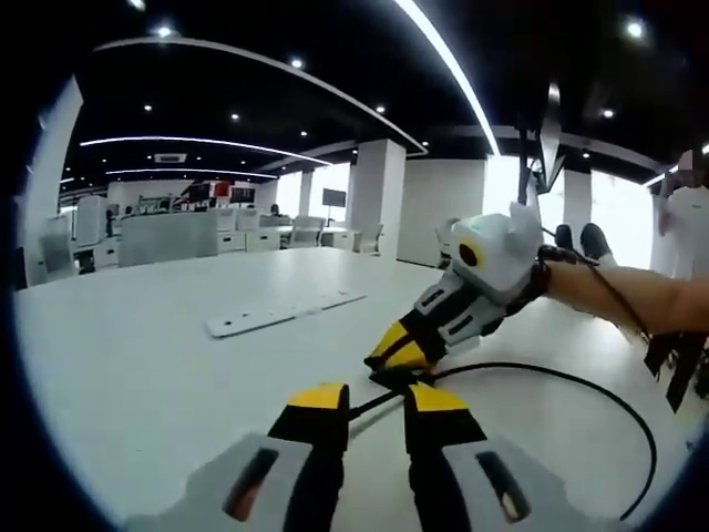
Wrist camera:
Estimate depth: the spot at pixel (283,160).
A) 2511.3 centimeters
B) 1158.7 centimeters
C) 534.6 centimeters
C
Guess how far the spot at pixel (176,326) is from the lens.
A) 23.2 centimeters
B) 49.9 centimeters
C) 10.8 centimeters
A
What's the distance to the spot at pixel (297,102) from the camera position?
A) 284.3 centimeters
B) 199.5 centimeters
A
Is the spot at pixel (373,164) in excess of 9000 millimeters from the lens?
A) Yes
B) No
B
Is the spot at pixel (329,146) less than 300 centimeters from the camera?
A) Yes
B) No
B
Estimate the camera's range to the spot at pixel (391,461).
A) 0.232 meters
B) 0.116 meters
B
